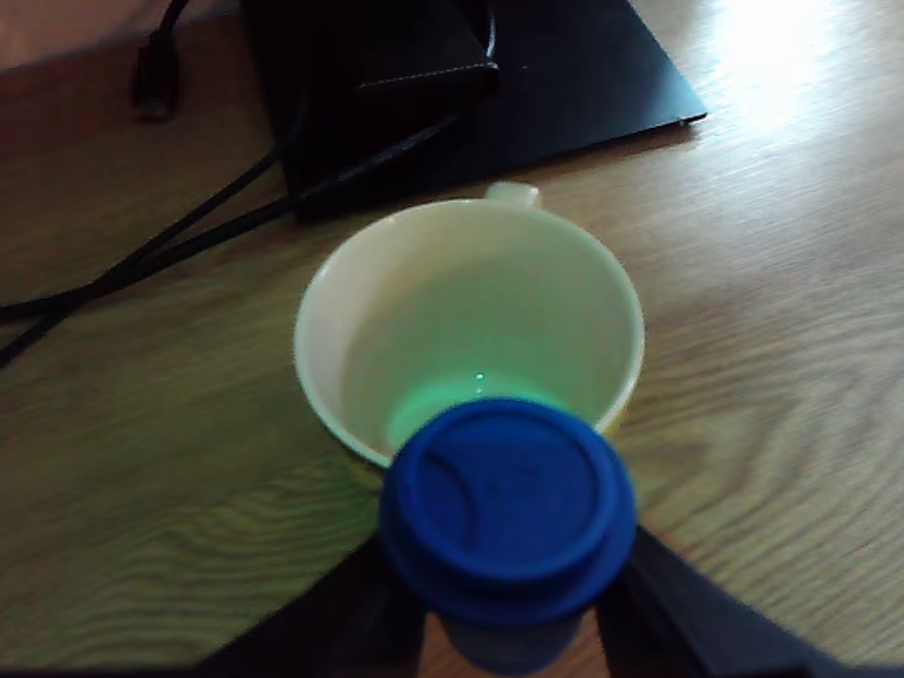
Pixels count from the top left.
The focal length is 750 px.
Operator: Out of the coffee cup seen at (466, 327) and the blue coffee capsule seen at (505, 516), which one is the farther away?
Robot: the coffee cup
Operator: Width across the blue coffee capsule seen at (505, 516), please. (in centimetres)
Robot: 3.2 cm, roughly.
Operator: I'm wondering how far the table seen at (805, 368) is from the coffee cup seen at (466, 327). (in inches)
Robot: It's about 4.6 in.
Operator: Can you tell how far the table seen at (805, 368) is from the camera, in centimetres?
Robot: The table seen at (805, 368) sits about 25.4 cm away.
